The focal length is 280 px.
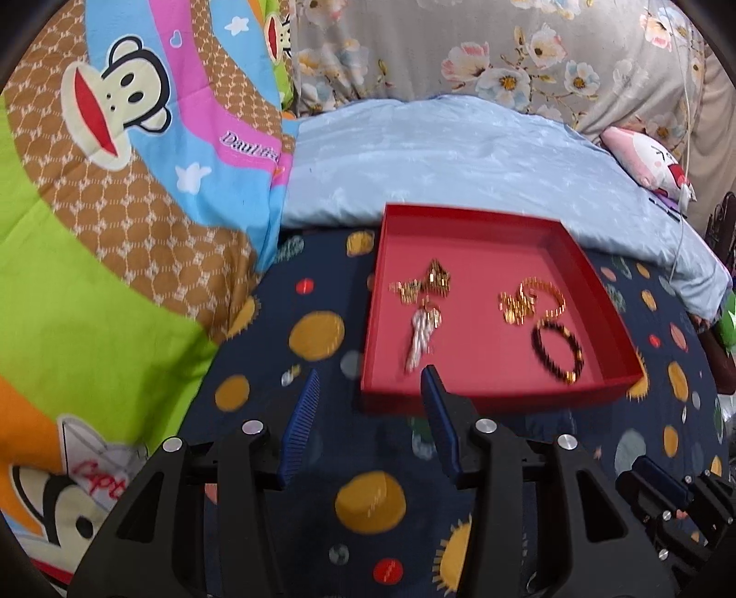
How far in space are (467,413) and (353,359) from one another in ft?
0.537

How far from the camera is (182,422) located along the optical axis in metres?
0.197

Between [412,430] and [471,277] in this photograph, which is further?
[471,277]

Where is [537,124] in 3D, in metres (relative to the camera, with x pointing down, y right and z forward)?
(-0.647, 0.629, 0.763)

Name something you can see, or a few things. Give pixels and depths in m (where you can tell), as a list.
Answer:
- shallow red cardboard tray [502, 400]: 0.168 m
- dark beaded bracelet [559, 351]

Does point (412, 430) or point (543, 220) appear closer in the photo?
point (412, 430)

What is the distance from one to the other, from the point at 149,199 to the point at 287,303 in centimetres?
20.9

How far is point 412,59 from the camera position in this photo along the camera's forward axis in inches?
28.96

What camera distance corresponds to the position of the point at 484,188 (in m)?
0.398

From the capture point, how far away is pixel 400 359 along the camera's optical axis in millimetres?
238

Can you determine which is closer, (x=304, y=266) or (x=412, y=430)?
(x=412, y=430)

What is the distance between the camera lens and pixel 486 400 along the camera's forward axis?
0.169 m

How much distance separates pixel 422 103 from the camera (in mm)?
853

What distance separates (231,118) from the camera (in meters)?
0.406

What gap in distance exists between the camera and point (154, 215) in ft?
0.777

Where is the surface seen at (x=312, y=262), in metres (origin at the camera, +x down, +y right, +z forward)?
(-0.044, -0.069, 0.338)

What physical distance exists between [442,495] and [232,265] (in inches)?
12.27

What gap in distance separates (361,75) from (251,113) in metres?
0.624
